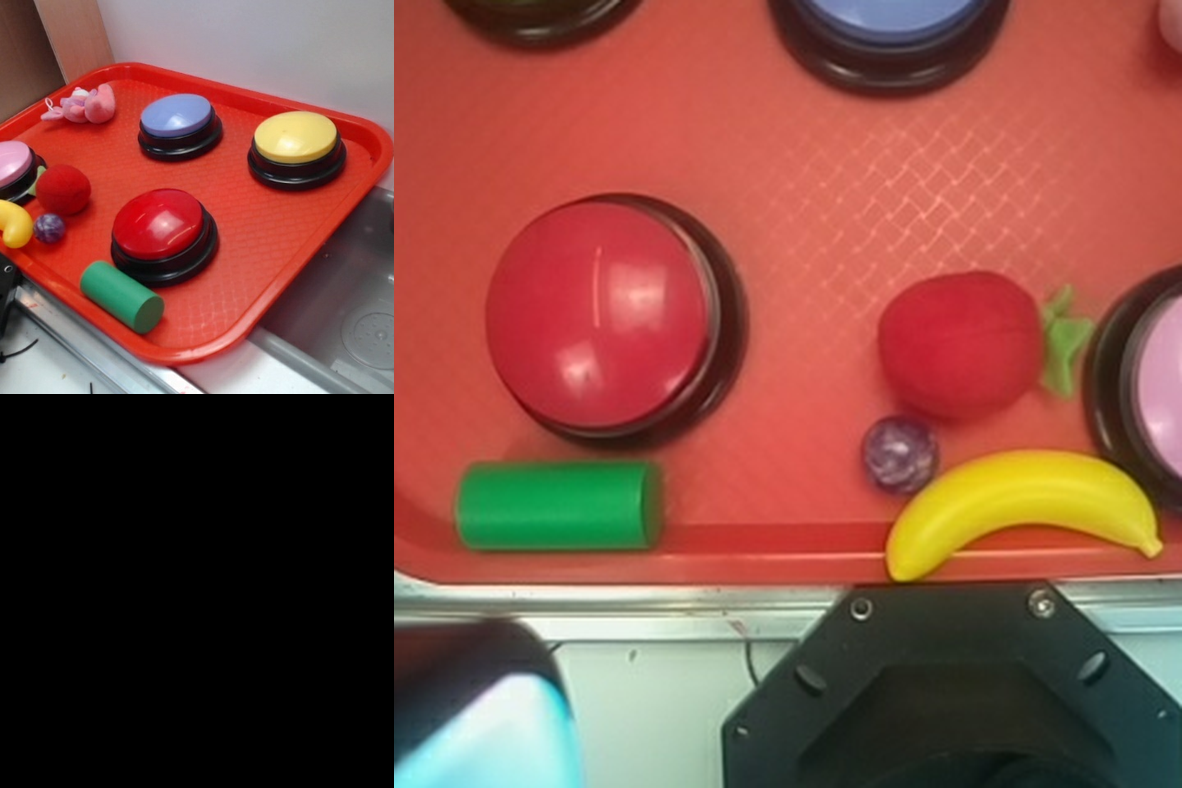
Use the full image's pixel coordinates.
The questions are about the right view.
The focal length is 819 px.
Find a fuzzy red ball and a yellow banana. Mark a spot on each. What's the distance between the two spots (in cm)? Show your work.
Fuzzy red ball: pixel (963, 340), depth ≈ 24.3 cm
Yellow banana: pixel (1025, 508), depth ≈ 25.5 cm
Gap in the image plane ≈ 5.6 cm
Depth gap = 25.5 − 24.3 = 1.2 cm
Total distance = √(gap in the image plane² + depth gap²) = √(5.6² + 1.2²) = 5.7 cm
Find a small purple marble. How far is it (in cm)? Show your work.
Pixel: (896, 455)
Opposite edges: (872, 427), (926, 482)
Size in the image = √((926 − 872)² + (482 − 427)²) = 77 px
Real size ≈ 2.4 cm
Depth = focal length × real size / size in the image = 819 × 2.4 / 77 = 25.5 cm
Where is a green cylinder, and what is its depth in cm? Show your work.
Pixel: (560, 502)
Opposite edges: (457, 505), (661, 505)
Size in the image = 661 − 457 = 204 px
Real size ≈ 6.3 cm
Depth = focal length × real size / size in the image = 819 × 6.3 / 204 = 25.3 cm
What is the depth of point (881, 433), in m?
0.260
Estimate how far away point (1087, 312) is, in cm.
28.2
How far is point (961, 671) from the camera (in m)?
0.246
